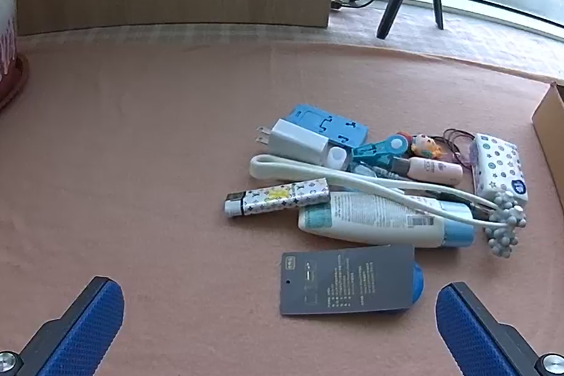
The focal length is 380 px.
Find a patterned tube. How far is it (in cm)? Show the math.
Location: (278, 196)
Edge pixels: (224, 206), (329, 190)
Span in pixels = sqrt((329 - 224)**2 + (206 - 190)**2) = 106 px
True span ~ 8.5 cm
Distance from the camera = focal length * true span / span in pixels = 380 * 8.5 / 106 = 30.5 cm
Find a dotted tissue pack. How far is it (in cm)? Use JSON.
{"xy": [498, 166], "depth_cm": 33.6}
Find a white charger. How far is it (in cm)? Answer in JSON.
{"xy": [301, 141], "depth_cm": 33.1}
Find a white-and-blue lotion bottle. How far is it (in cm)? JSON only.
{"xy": [387, 219], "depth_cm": 29.0}
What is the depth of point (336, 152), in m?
0.34
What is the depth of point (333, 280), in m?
0.27
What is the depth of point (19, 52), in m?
0.45
